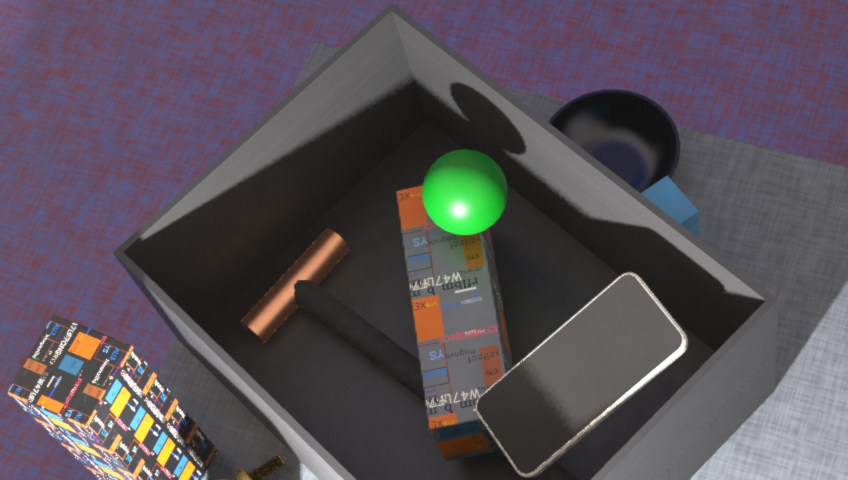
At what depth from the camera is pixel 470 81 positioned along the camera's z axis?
4.166 ft

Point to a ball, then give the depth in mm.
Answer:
(464, 192), 1222 mm

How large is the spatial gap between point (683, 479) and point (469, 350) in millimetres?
193

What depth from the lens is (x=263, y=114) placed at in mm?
2319

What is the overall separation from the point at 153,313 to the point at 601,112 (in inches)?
38.68

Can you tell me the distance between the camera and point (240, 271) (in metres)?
1.370

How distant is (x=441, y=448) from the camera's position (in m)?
1.239

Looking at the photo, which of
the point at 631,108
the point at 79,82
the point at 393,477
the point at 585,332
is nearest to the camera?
the point at 585,332

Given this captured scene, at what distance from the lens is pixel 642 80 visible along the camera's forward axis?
7.333 ft

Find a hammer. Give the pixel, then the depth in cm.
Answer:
[344, 323], 133.1 cm

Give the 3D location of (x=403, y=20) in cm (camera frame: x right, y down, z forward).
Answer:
(-1.6, -17.6, 128.8)

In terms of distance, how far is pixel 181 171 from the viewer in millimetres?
2298

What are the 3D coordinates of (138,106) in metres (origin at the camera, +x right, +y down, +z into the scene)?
(-0.420, -0.196, 2.364)

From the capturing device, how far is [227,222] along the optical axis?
131.0cm

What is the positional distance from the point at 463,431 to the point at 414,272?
0.445ft

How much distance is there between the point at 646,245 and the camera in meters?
1.231

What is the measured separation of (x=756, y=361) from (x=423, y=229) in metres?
0.284

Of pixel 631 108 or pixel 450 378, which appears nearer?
pixel 450 378

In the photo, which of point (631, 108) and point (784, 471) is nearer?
point (784, 471)
